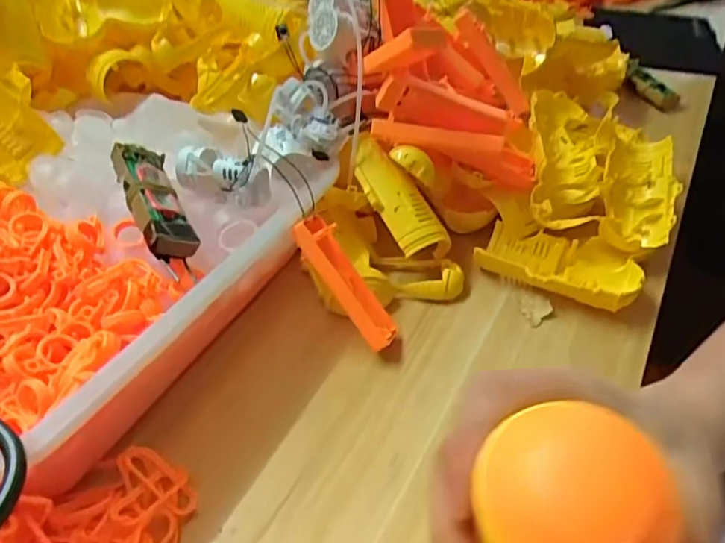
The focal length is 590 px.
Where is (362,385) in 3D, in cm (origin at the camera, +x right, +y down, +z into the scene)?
(0.0, 8.2, 42.5)

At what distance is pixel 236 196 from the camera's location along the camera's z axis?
44.2 centimetres

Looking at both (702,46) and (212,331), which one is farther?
(702,46)

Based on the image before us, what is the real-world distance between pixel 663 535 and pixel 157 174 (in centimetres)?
38.0

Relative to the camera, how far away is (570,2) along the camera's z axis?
972 mm

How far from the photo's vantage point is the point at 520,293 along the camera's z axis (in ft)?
1.61

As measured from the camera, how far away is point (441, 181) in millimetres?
526

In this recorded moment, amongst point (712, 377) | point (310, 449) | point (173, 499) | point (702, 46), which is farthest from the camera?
point (702, 46)

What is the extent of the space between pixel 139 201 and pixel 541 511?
325 mm

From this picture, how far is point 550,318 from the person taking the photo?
0.47 meters

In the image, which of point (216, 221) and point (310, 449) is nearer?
point (310, 449)

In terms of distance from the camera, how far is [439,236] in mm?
482

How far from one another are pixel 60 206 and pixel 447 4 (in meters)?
0.42

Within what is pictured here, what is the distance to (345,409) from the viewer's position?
0.41 m

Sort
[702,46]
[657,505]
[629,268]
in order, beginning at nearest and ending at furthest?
[657,505]
[629,268]
[702,46]

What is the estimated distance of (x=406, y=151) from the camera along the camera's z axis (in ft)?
1.56

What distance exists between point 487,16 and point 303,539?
0.51 m

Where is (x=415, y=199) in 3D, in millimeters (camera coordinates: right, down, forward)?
(45, -60, 493)

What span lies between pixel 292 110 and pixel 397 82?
0.290 ft

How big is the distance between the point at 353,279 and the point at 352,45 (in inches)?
7.87

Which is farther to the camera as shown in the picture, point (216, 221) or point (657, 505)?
point (216, 221)

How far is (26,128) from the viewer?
1.525 feet

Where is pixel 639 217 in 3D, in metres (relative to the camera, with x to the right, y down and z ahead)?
(0.250, -0.049, 0.530)
